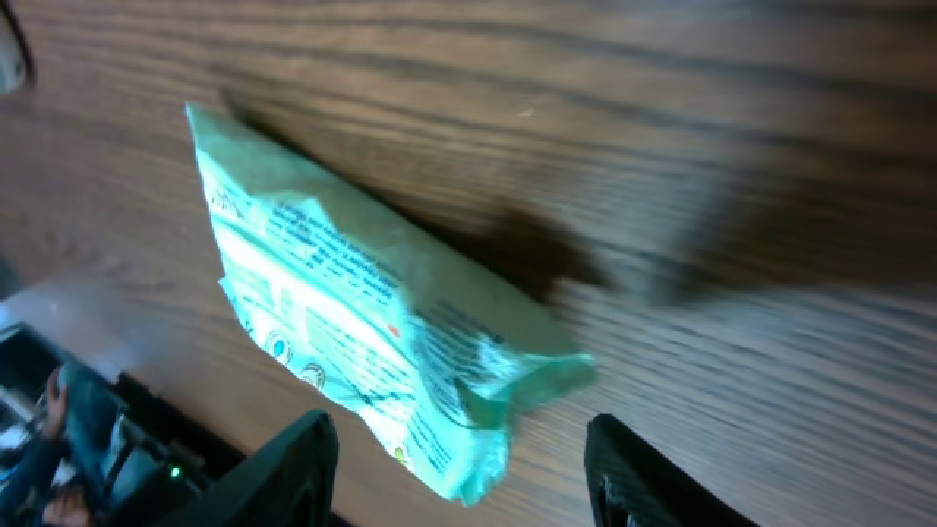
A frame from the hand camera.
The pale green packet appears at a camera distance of 4.4 inches.
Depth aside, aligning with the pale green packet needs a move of 0.7 inches to the left and 0.5 inches up.
